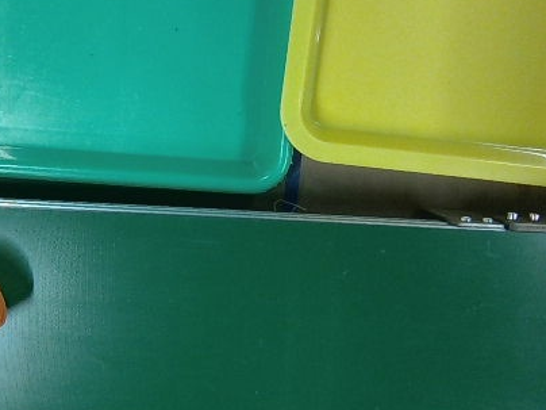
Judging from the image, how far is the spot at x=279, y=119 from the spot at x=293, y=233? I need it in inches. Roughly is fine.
3 inches
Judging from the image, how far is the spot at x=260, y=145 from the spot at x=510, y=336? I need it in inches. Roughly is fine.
9 inches
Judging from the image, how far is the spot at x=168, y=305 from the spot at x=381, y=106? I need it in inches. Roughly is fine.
8 inches
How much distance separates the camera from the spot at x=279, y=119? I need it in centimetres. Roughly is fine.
45 centimetres
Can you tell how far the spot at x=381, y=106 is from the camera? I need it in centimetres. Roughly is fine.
47 centimetres
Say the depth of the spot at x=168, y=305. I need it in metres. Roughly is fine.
0.41 metres
